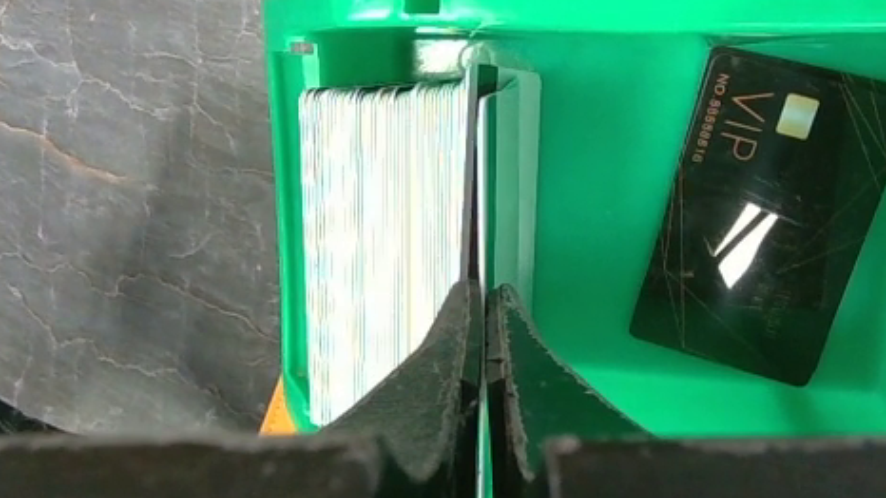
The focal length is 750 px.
Planning a pinch grasp on the black VIP card: how wide is it (meters)? Number only.
0.051
How much does the black VIP card measure along its longest side (meters)? Number only.
0.082
Say the depth of the black VIP card. Measure in meters. Number only.
0.192
